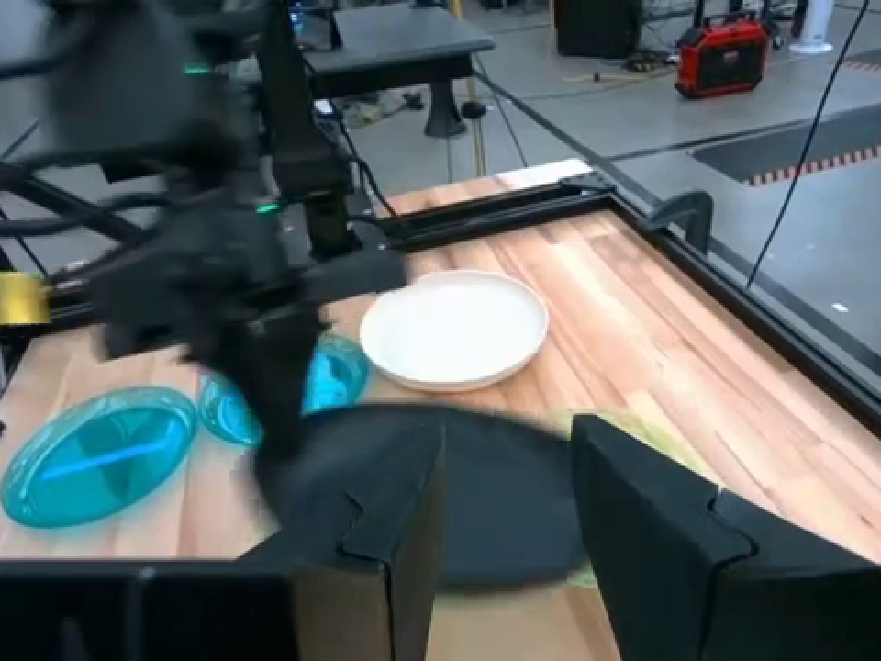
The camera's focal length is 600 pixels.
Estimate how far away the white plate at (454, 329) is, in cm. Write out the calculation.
Real size ~ 18.3 cm
Opposite edges: (360, 330), (546, 330)
Apparent size = 546 - 360 = 186 px
Distance = focal length * real size / apparent size = 600 * 18.3 / 186 = 59.0 cm
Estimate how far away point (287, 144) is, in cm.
61.7
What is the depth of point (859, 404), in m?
0.464
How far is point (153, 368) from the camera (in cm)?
60.0
